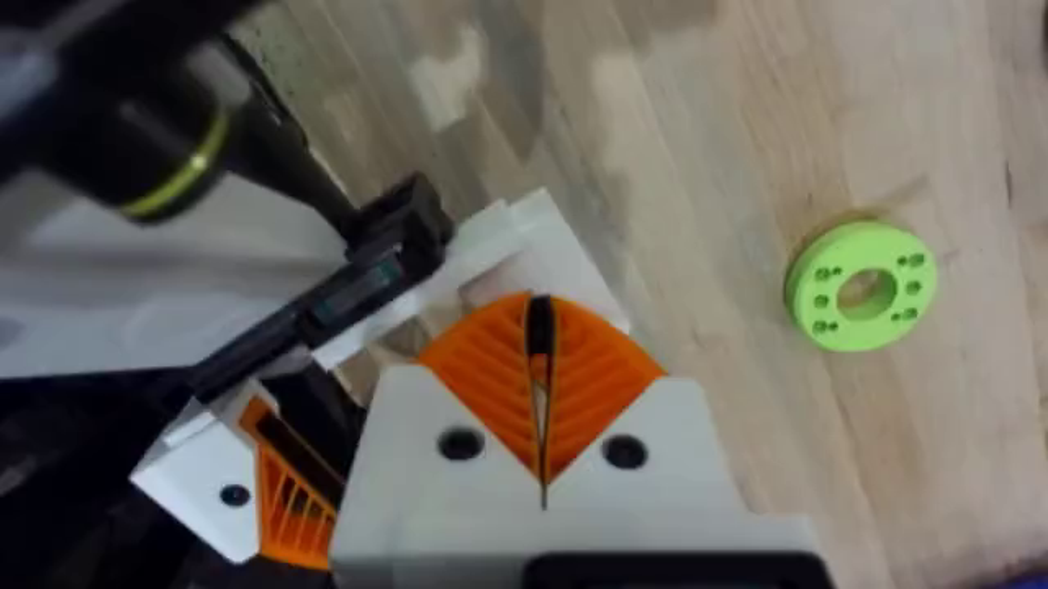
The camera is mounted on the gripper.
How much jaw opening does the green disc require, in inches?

approximately 3.4 inches

